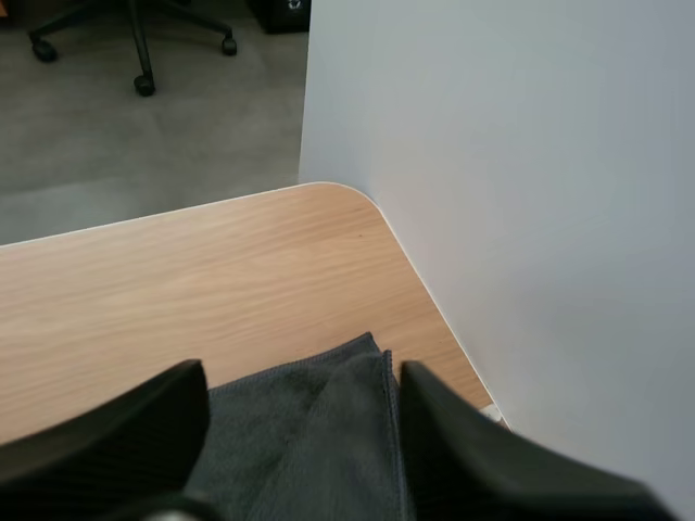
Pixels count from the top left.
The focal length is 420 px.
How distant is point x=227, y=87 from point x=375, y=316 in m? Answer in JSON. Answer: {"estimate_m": 1.390}
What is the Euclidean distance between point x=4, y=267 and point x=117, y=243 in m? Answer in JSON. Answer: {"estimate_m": 0.066}
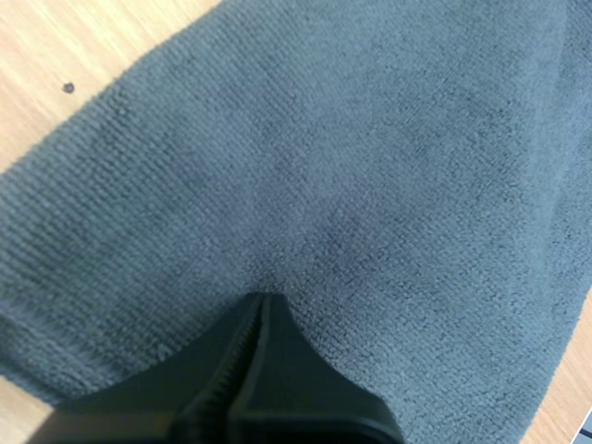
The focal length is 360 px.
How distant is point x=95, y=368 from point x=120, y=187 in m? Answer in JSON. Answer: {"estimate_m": 0.052}
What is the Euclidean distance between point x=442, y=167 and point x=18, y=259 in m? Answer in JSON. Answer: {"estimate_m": 0.144}
